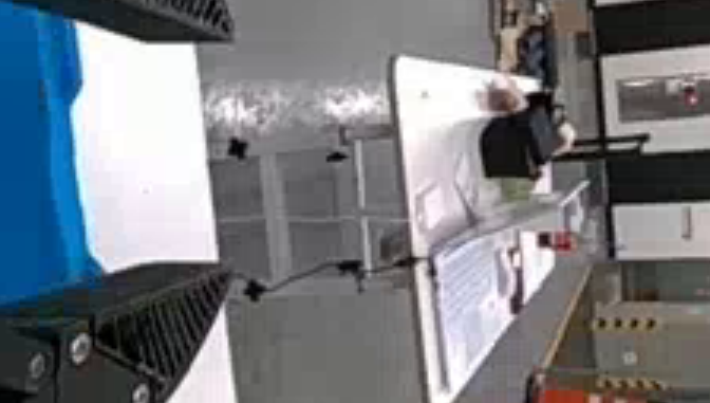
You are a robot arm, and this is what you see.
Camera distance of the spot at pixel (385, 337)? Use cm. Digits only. 269.1
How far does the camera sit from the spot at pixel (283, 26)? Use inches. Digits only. 85.1
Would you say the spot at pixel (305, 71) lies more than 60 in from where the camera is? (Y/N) Y
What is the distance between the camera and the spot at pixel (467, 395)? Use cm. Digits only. 365.8
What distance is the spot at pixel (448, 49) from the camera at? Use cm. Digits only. 356.5
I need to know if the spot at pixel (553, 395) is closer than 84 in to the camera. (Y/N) N
